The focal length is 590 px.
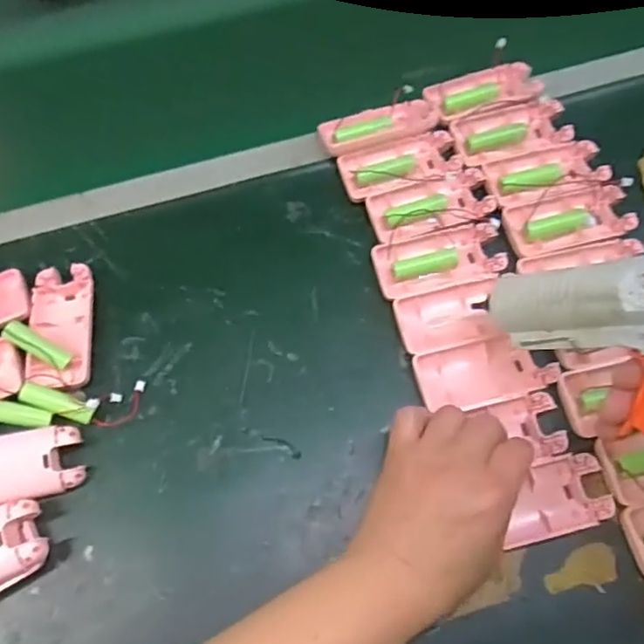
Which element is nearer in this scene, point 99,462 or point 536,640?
point 536,640

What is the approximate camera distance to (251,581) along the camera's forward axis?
0.378m

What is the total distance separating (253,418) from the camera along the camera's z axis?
41.8 centimetres

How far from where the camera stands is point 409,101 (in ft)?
1.684

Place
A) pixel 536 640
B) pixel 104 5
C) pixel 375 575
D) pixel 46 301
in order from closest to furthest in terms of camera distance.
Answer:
1. pixel 375 575
2. pixel 536 640
3. pixel 46 301
4. pixel 104 5

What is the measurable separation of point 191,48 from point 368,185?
0.260 meters

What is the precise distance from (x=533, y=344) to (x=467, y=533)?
12.4 cm

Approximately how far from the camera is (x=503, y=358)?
42.6 cm

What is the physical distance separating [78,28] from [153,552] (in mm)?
496

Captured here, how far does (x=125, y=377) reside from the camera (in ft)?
1.410

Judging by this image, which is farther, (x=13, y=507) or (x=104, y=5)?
(x=104, y=5)

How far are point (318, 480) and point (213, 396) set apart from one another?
0.312 feet

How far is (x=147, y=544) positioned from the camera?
0.387 metres

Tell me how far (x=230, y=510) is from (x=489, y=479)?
0.172 m

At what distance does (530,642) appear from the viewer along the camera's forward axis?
357 millimetres

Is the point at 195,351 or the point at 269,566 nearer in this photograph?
the point at 269,566

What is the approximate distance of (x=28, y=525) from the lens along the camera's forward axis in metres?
0.379

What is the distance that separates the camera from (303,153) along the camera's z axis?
498 mm

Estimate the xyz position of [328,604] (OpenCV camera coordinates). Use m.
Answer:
(0.003, 0.145, 0.305)

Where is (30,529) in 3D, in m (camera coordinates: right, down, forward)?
(-0.186, 0.132, 0.379)

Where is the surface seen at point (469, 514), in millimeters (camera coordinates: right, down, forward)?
(79, 103, 316)

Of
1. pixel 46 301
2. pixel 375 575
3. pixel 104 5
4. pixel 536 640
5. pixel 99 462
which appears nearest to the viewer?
pixel 375 575

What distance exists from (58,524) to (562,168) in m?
0.461
